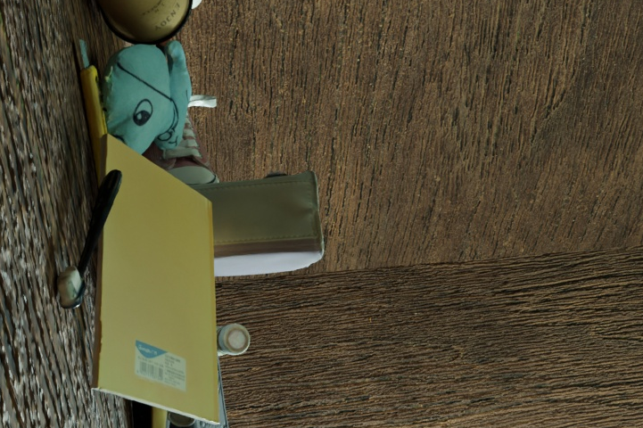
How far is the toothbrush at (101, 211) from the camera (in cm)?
54.7
